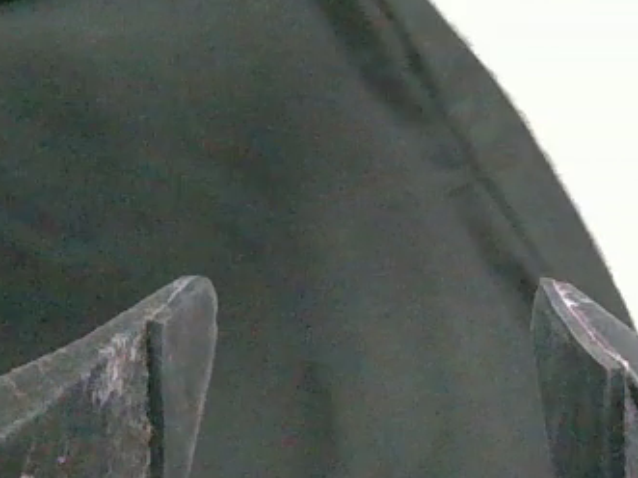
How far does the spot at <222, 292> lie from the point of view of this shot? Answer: 24.3 cm
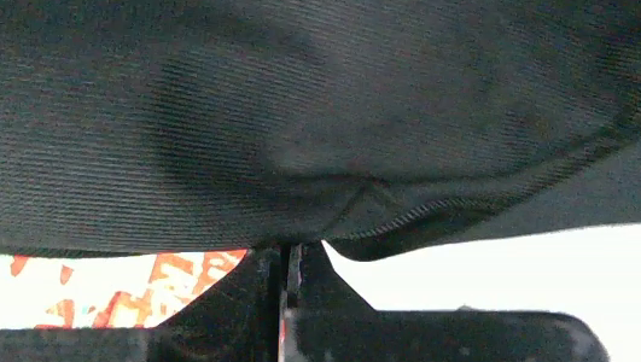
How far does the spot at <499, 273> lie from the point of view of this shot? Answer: 19.3 cm
